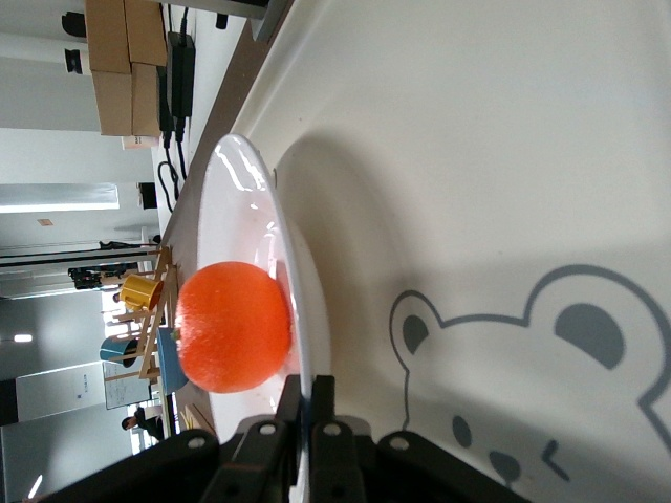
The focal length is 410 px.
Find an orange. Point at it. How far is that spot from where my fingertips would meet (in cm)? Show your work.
Where the fingertips would meet: pixel (311, 400), depth ~ 16.4 cm
Orange: pixel (234, 324), depth ~ 20.6 cm
Forward = object depth - fingertip depth = 20.6 - 16.4 = 4.2 cm
Right of the fingertips ~ -4.2 cm
Down from the fingertips ~ -2.4 cm
Distance = sqrt(forward**2 + right**2 + down**2) = sqrt(4.2**2 + (-4.2)**2 + (-2.4)**2) = 6.4 cm
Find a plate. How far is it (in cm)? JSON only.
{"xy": [243, 225], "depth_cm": 25.9}
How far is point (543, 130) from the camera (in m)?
0.108
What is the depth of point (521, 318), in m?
0.118
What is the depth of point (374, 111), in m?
0.174
